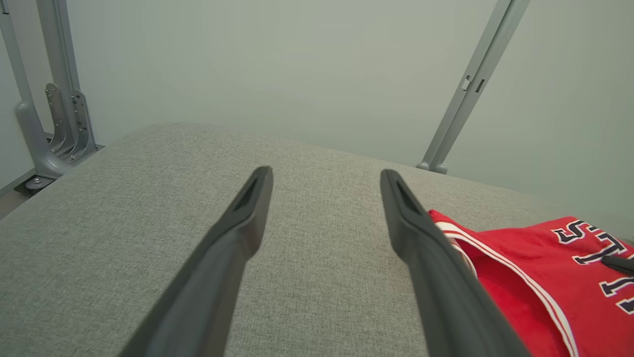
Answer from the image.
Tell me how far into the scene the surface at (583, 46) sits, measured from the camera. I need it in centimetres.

around 55.9 centimetres

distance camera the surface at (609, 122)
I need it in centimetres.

around 64.5 centimetres

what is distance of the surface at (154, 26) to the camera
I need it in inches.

around 21.7 inches

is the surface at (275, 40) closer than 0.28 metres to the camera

nope

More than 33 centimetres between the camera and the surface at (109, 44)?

yep

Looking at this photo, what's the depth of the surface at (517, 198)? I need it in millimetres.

around 443 millimetres

